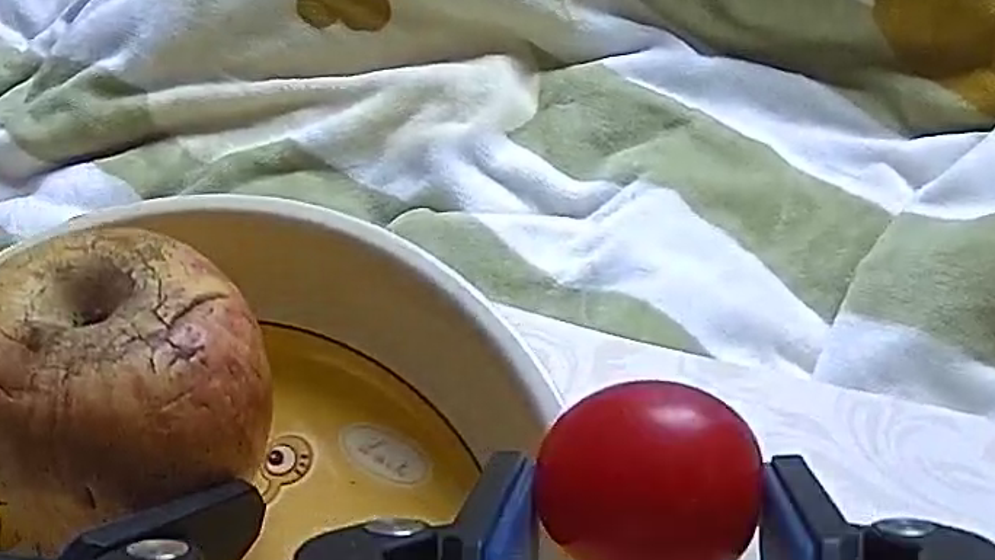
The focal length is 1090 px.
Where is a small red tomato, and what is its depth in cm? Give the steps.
Position in the image: (650, 486)
Edges: (534, 486), (764, 486)
Apparent size = 764 - 534 = 230 px
Real size ≈ 2.8 cm
Depth = focal length · real size / apparent size = 1090 · 2.8 / 230 = 13.3 cm
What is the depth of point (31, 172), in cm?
54.9
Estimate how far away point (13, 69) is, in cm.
61.2
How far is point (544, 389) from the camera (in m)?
0.208
